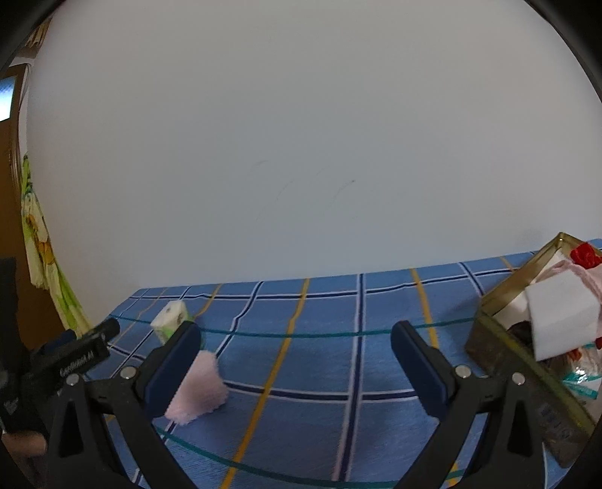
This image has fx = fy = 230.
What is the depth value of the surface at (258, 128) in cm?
24.8 cm
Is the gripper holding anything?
No, it's empty
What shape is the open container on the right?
Box-shaped, with straight sides
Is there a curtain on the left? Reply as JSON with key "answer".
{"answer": "yes"}
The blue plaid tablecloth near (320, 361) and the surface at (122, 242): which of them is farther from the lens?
the surface at (122, 242)
